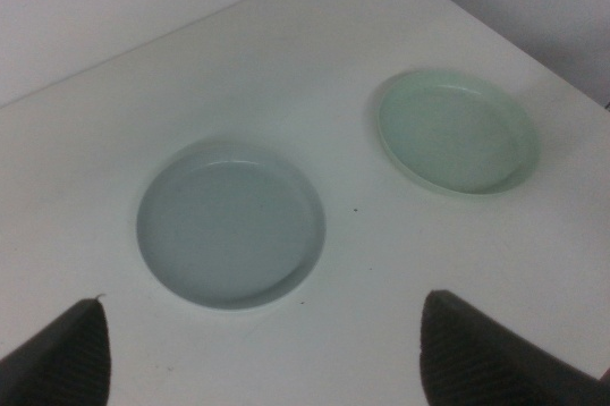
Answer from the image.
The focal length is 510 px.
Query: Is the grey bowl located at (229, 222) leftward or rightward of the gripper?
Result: left
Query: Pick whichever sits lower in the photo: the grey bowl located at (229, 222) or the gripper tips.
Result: the gripper tips
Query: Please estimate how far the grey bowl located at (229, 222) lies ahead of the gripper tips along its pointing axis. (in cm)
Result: about 38 cm
